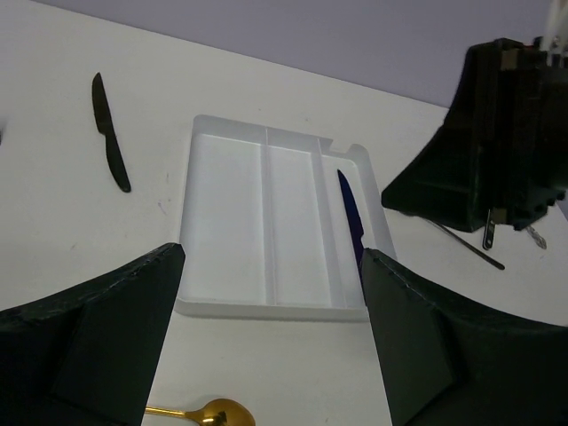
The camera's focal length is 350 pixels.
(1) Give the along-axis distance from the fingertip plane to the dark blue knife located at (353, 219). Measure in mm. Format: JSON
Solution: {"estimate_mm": 224}
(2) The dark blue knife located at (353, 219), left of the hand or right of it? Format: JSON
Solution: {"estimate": "right"}
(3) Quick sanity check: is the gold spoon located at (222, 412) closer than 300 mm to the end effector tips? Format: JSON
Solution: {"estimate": true}
